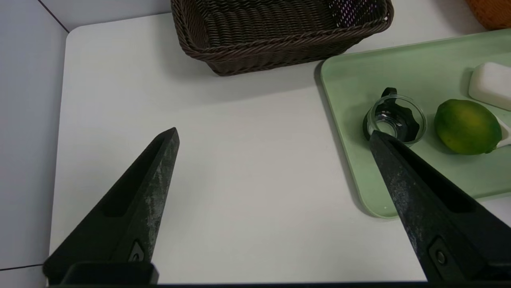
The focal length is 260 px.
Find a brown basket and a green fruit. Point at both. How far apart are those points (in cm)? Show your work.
Brown basket: at (245, 35), depth ≈ 44.7 cm
Green fruit: at (467, 127), depth ≈ 33.4 cm
Offset across the image ≈ 34.0 cm
Depth offset = 44.7 - 33.4 = 11.3 cm
Straight-line distance = √(offset across the image² + depth offset²) = √(34.0² + 11.3²) = 35.8 cm
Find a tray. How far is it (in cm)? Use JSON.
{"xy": [426, 68], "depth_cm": 43.3}
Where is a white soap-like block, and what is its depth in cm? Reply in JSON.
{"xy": [490, 81], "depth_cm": 39.3}
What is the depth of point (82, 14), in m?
0.46
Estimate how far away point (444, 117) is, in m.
0.36
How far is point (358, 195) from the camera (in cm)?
36.1
